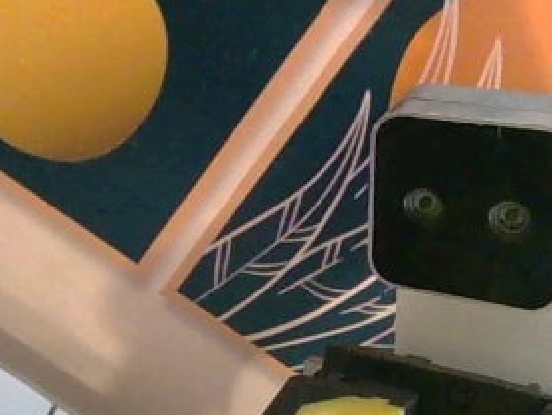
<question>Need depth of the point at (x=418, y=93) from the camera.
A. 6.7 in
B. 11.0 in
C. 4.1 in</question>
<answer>A. 6.7 in</answer>
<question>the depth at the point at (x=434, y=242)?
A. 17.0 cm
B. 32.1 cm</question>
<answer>A. 17.0 cm</answer>
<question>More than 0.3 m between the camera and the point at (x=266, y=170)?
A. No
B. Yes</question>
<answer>B. Yes</answer>
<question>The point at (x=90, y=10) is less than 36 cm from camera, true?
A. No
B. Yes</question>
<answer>A. No</answer>
